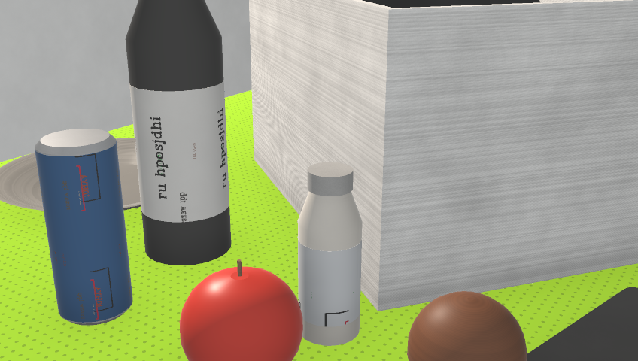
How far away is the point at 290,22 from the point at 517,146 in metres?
0.252

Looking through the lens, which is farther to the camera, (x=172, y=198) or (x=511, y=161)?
(x=172, y=198)

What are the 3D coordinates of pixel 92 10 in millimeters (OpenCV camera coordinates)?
(-321, -241, 974)

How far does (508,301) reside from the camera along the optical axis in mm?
528

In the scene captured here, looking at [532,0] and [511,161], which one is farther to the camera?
[532,0]

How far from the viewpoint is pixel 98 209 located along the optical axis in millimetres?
465

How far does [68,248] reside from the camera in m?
0.469

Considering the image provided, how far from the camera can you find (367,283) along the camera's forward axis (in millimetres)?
527

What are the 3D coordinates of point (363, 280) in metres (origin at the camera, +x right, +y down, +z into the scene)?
(0.034, 0.078, 0.536)

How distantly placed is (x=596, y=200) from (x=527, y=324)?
0.125 m

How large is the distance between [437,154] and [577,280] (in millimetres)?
177

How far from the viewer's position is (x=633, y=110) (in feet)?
1.742

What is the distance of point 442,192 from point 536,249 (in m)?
0.106

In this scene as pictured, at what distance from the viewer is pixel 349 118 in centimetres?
52.5

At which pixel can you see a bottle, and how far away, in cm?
[329, 256], 44.7 cm

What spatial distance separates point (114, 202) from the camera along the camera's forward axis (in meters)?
0.476

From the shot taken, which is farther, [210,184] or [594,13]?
[210,184]

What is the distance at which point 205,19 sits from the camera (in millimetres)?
536
